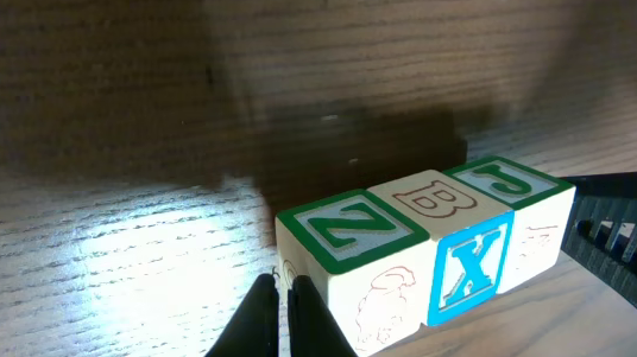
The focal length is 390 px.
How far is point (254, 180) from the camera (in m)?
0.115
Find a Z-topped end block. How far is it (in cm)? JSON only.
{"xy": [351, 244], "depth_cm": 9.2}
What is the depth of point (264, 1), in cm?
9.8
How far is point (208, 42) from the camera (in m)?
0.097
